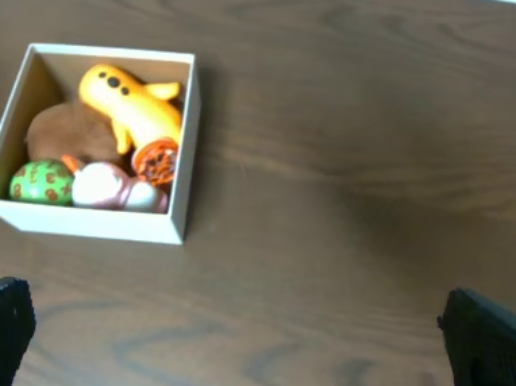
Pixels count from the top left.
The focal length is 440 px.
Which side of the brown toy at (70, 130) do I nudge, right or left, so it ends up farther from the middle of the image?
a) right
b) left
a) right
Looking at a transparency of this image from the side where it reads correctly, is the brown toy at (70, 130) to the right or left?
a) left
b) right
a) left
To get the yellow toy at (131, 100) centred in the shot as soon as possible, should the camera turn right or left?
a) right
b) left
b) left
